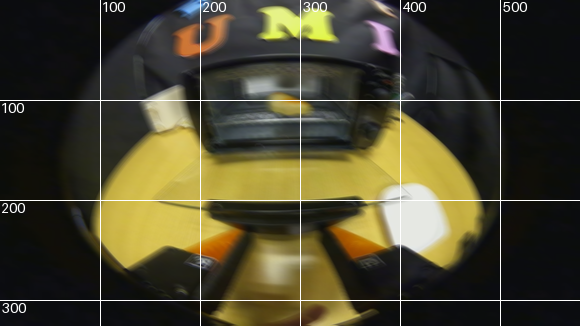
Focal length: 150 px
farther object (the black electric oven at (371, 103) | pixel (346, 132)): pixel (346, 132)
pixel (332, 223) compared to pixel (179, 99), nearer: pixel (332, 223)
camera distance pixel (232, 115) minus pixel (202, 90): 10 centimeters
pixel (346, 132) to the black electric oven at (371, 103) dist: 7 centimeters
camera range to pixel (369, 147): 23 centimeters
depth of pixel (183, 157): 26 centimeters
